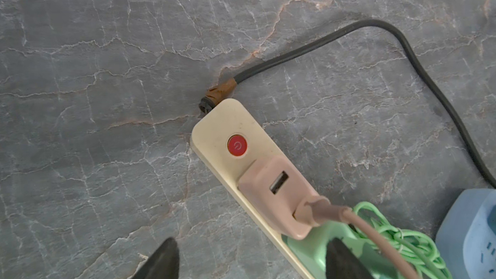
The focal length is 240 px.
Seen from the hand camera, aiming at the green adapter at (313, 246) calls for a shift down.
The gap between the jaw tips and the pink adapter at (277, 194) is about 3.5 cm.
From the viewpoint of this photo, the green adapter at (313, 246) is 12.5 cm away.
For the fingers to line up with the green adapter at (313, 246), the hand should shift 3.1 cm to the right.
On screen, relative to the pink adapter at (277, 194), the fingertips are lower.
